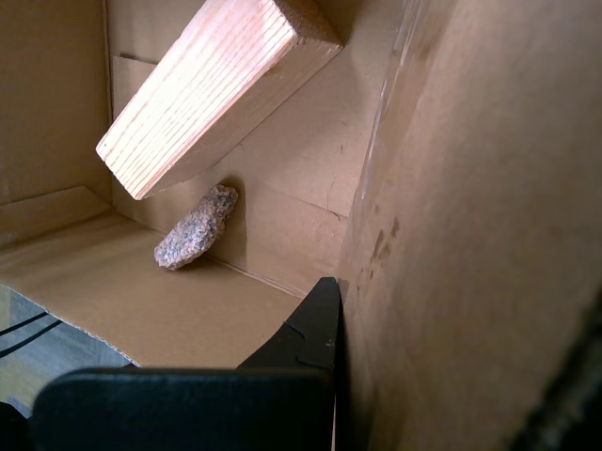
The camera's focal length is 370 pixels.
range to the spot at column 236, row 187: 187 millimeters.
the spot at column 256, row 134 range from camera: 171 millimeters.
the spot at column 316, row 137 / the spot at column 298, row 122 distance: 10 millimeters.
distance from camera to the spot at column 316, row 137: 161 millimeters.
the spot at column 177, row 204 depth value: 207 millimeters.
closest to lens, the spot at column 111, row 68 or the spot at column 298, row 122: The spot at column 298, row 122.
